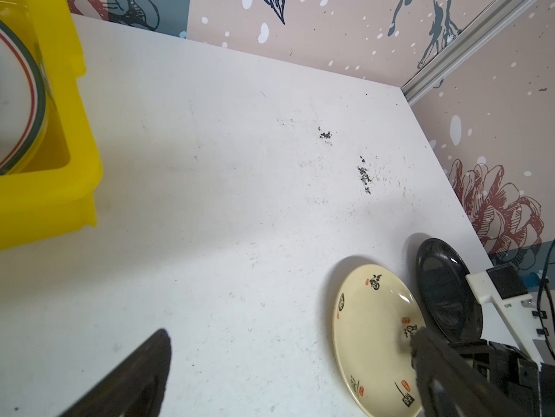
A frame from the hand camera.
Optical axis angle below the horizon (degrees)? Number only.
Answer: 54
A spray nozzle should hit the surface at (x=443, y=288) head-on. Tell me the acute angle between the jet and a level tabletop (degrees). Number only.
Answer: 85
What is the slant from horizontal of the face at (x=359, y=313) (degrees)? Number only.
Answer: 2
